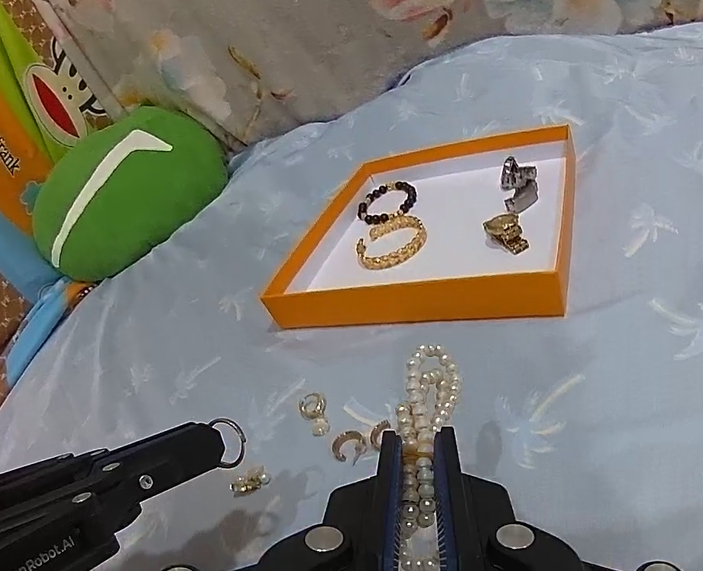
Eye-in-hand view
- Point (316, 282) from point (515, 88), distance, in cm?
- about 31.0 cm
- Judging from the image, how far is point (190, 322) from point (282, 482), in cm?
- about 24.2 cm
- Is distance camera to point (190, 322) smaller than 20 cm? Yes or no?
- no
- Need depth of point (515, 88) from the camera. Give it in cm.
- about 47.0 cm
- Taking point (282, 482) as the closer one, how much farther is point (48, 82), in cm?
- about 44.9 cm
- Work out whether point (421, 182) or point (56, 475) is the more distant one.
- point (421, 182)
